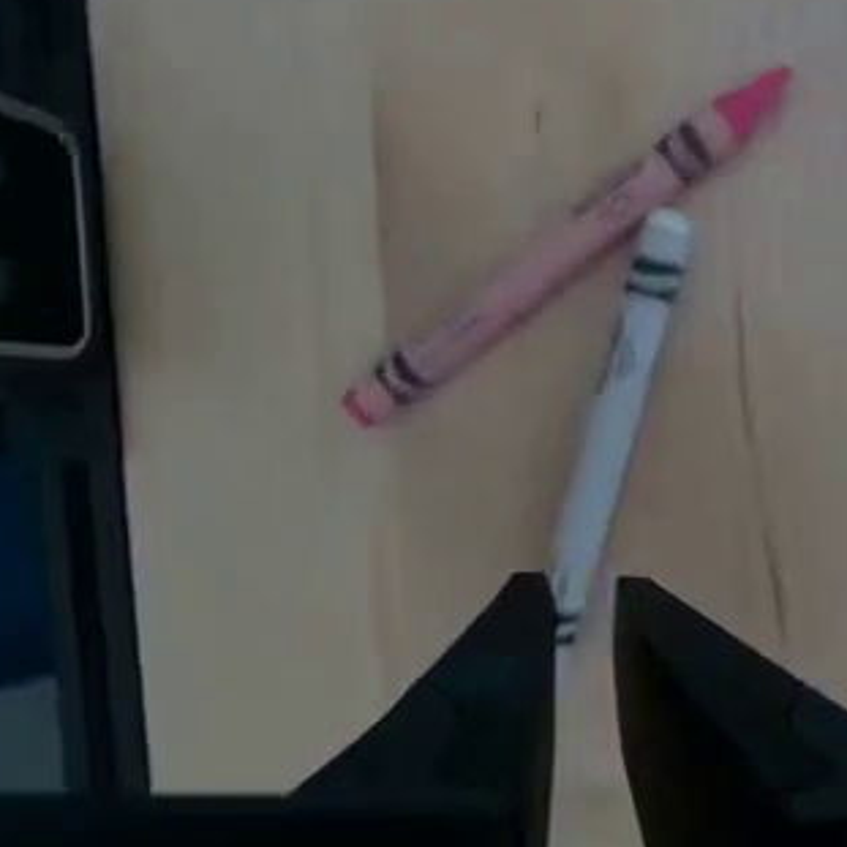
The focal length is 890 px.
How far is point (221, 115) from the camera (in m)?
0.168
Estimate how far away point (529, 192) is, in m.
0.156
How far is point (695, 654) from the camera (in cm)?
8.2
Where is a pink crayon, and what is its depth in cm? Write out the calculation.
Pixel: (712, 134)
Endpoints: (355, 418), (791, 73)
Size in the image = sqrt((791 - 355)**2 + (418 - 73)**2) = 556 px
Actual size ~ 9.5 cm
Depth = focal length * actual size / size in the image = 890 * 9.5 / 556 = 15.2 cm
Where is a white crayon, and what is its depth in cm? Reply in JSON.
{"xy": [665, 241], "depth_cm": 14.7}
